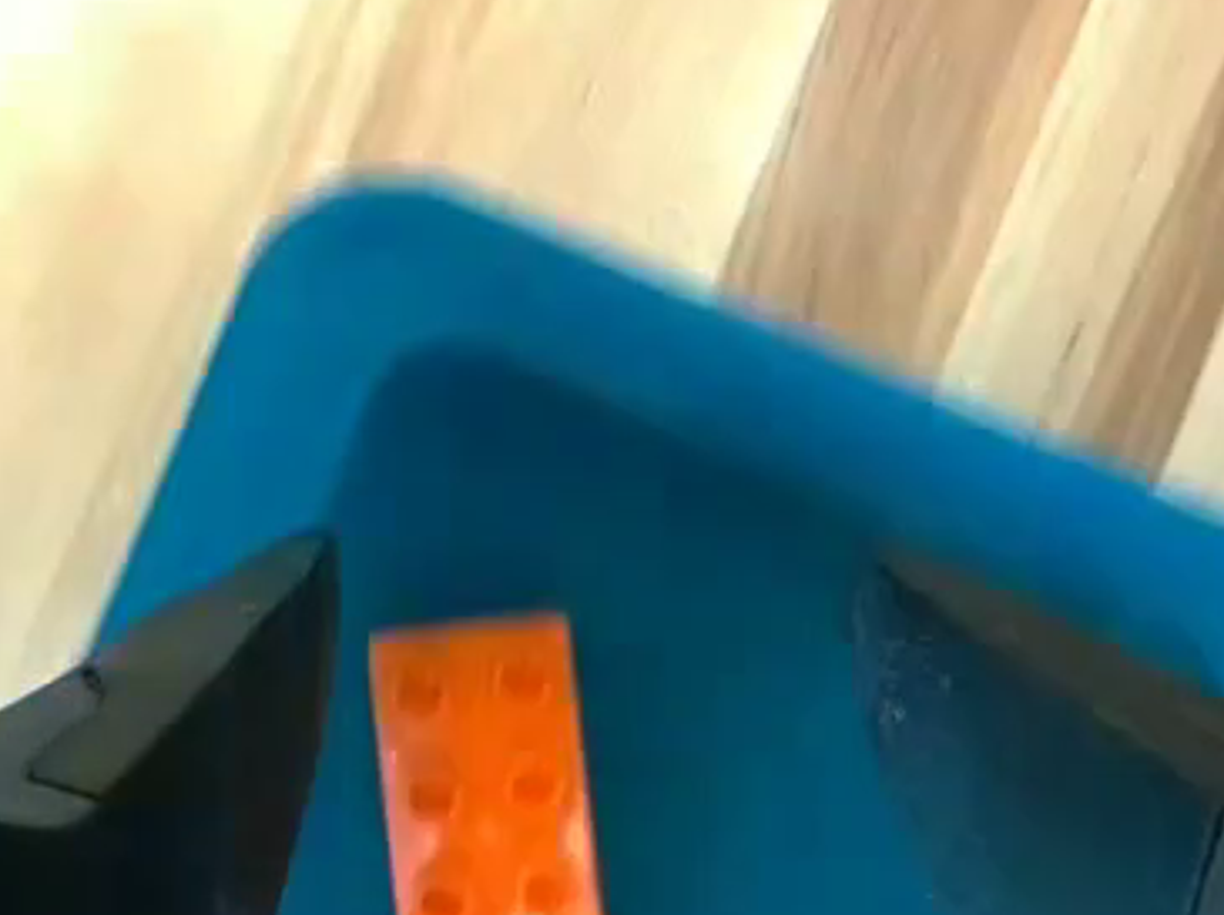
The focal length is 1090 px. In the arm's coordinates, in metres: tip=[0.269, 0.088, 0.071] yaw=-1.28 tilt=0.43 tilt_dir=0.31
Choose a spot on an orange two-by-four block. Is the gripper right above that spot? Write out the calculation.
Orange two-by-four block: at (471, 678)
Where the gripper would land: (573, 546)
Gap right in the image ≈ -0.017 m
Gap up in the image ≈ -0.019 m
Image right, in the arm's axes = (cos(yaw), sin(yaw)) = (cos(-1.28), sin(-1.28)) = (0.287, -0.958)
Image up, in the arm's axes = (-sin(yaw), cos(yaw)) = (0.958, 0.287)
Move = gap right × image right + gap up × image up = -0.017 × (0.287, -0.958) + (-0.019) × (0.958, 0.287) = (-0.023, 0.011) m
New position = tip + move = (0.269, 0.088) + (-0.023, 0.011) = (0.246, 0.099) m
Length of the move = √((-0.023)² + 0.011²) = 0.025 m
Lined up (within 0.02 m)? 0.025 ≥ 0.02, so no
